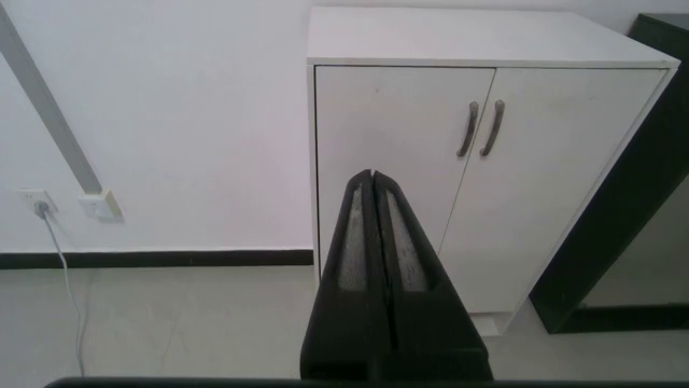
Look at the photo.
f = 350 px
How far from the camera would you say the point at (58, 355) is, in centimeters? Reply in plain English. 96.0 centimetres or so.
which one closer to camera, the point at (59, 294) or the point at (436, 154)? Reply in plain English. The point at (436, 154), by the look of it.
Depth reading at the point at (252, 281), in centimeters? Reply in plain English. It's about 113.5 centimetres away.
